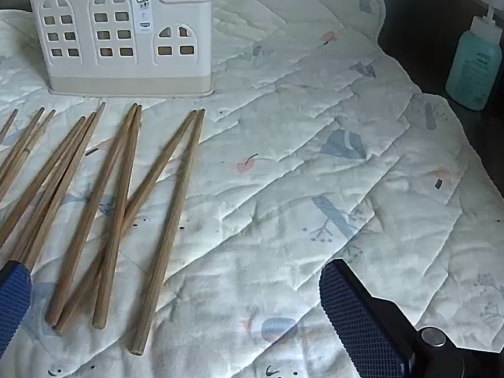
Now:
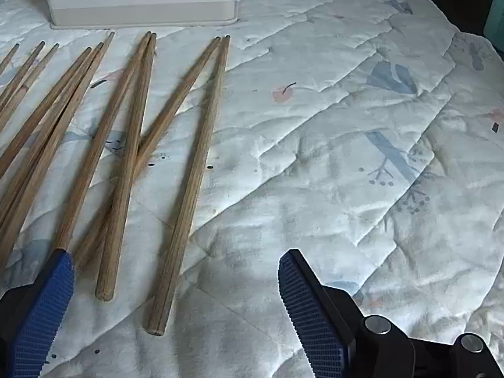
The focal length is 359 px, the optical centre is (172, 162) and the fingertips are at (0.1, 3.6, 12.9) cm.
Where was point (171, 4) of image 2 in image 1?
[155, 79]
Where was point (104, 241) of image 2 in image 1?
[98, 284]
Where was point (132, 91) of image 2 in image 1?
[120, 160]
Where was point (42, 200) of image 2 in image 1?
[48, 250]
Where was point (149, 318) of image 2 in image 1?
[132, 342]
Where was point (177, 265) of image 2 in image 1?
[154, 303]
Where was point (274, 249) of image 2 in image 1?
[228, 293]
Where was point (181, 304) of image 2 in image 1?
[156, 333]
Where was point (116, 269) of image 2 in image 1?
[108, 306]
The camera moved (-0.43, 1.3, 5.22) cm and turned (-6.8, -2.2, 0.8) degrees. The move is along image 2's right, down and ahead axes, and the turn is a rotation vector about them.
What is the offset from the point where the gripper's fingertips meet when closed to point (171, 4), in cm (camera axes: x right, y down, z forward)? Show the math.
Same point in image 1: (155, 79)
Lens distortion: too large to triangulate
Depth ≈ 30.3 cm
Right of the camera ≈ -0.1 cm
Down from the camera ≈ -14.3 cm
Offset = (right, down, depth) - fingertips = (-0.1, -14.3, 30.3) - (0.1, 3.6, 12.9) = (-0.2, -17.9, 17.4) cm
Between the fingers? no
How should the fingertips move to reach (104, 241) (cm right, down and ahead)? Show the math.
Same point in image 1: (98, 284)
Lens distortion: too large to triangulate
Depth ≈ 16.9 cm
Right of the camera = (x - centre x) · depth / focal length = (104 - 172) · 16.9 / 359 = -3.2 cm
Down from the camera = (y - centre y) · depth / focal length = (241 - 162) · 16.9 / 359 = 3.7 cm
Offset = (right, down, depth) - fingertips = (-3.2, 3.7, 16.9) - (0.1, 3.6, 12.9) = (-3.3, 0.1, 4.0) cm
Between the fingers? no
